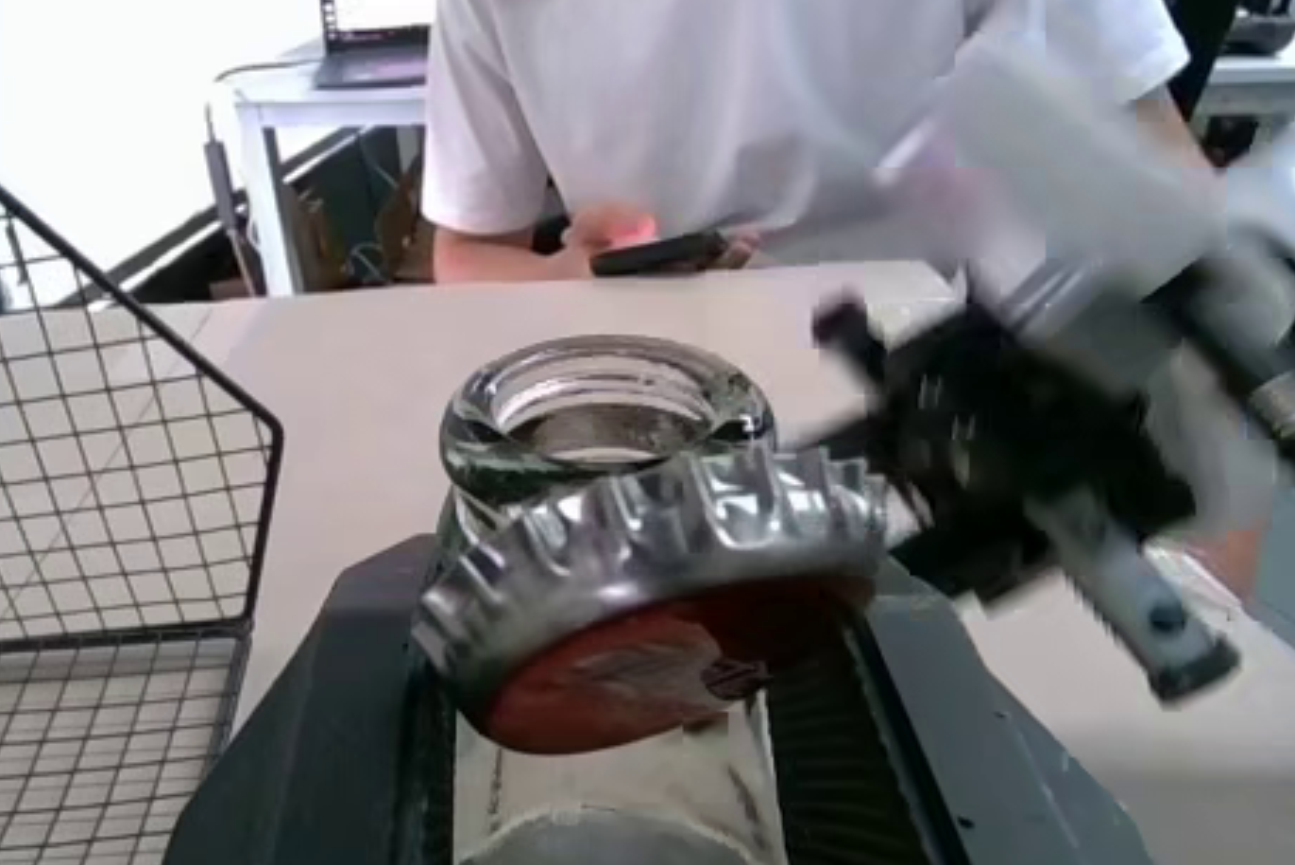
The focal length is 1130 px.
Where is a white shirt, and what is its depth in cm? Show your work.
Location: (707, 58)
Edges: (434, 32), (1174, 32)
Apparent size = 1174 - 434 = 740 px
Physical size ≈ 49.5 cm
Depth = focal length * physical size / apparent size = 1130 * 49.5 / 740 = 75.6 cm
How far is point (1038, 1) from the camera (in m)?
0.693
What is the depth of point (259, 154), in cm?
144.2
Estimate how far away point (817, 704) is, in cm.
7.5
